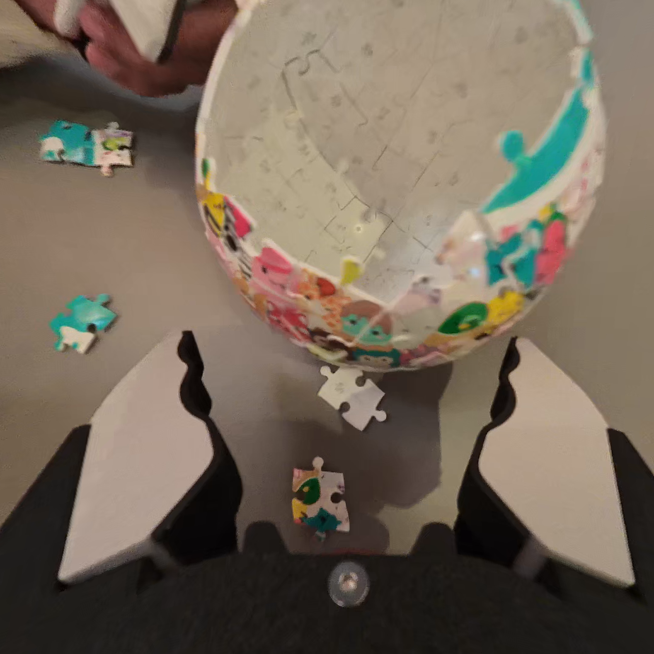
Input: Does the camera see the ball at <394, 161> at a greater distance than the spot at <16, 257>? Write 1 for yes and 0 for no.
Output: 0
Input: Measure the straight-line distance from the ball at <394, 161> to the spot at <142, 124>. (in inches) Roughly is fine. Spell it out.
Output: eight inches
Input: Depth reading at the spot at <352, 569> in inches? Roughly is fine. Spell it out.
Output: two inches
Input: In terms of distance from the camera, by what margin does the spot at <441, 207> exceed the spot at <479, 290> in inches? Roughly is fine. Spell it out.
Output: one inch
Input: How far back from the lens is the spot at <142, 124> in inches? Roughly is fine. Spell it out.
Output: nine inches
